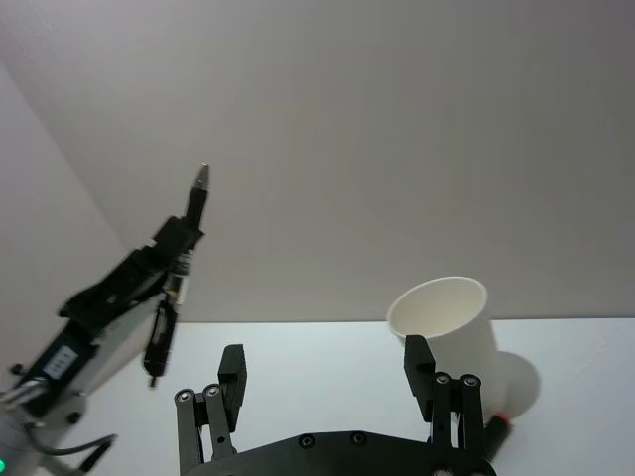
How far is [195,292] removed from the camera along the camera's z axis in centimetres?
84.3

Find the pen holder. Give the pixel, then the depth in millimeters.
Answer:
(446, 317), 388 millimeters

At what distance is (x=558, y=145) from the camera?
13.27 inches

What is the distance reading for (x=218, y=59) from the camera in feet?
1.569

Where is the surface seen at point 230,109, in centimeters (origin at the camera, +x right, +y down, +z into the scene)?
(-11.1, -17.0, 51.3)

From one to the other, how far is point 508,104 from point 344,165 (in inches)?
7.41

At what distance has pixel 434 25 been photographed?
0.337m

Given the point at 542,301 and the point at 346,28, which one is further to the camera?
the point at 542,301

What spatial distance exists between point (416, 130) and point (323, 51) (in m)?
0.126

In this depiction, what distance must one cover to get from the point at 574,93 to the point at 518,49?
58 millimetres

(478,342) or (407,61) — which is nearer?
(478,342)

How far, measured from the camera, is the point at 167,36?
500mm

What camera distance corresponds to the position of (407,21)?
347mm

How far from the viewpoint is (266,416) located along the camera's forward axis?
51.7cm

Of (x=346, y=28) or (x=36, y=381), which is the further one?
(x=346, y=28)

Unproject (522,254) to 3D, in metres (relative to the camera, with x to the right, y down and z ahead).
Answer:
(0.219, 0.017, 0.410)

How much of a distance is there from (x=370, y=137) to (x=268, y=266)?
1.031 feet

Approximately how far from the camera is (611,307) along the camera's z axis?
0.389 metres
